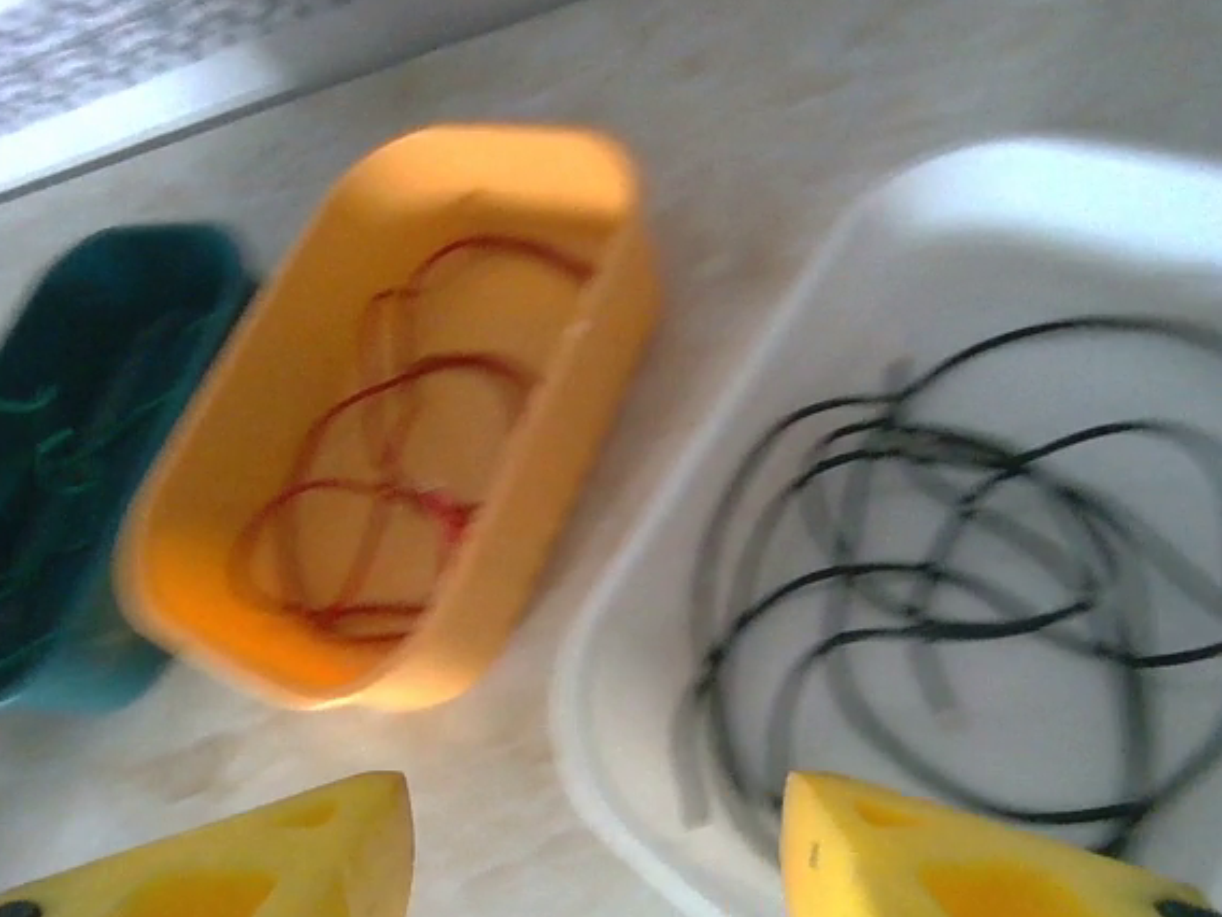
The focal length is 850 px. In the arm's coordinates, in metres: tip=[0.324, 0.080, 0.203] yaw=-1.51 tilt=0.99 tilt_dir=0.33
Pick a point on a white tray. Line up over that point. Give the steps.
White tray: at (624, 692)
Spot straight below the gripper: (836, 895)
Error right in the picture: about -0.053 m
Error up in the picture: about 0.057 m
Picture right, in the arm's axes = (cos(yaw), sin(yaw)) = (cos(-1.51), sin(-1.51)) = (0.061, -0.998)
Picture up, in the arm's axes = (-sin(yaw), cos(yaw)) = (0.998, 0.061)
Move = error right * picture right + error up * picture up = -0.053 * (0.061, -0.998) + 0.057 * (0.998, 0.061) = (0.054, 0.056) m
New position = tip + move = (0.324, 0.080) + (0.054, 0.056) = (0.378, 0.136) m
Length of the move = sqrt(0.054^2 + 0.056^2) = 0.078 m
Lined up already (within 0.02 m)? 0.078 >= 0.02, so no
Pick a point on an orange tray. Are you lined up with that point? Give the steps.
Orange tray: at (597, 369)
Spot straight below the gripper: (836, 895)
Error right in the picture: about -0.057 m
Error up in the picture: about 0.177 m
Picture right, in the arm's axes = (cos(yaw), sin(yaw)) = (cos(-1.51), sin(-1.51)) = (0.061, -0.998)
Picture up, in the arm's axes = (-sin(yaw), cos(yaw)) = (0.998, 0.061)
Move = error right * picture right + error up * picture up = -0.057 * (0.061, -0.998) + 0.177 * (0.998, 0.061) = (0.173, 0.068) m
New position = tip + move = (0.324, 0.080) + (0.173, 0.068) = (0.497, 0.148) m
Length of the move = sqrt(0.173^2 + 0.068^2) = 0.186 m
Lined up (within 0.02 m)? 0.186 >= 0.02, so no
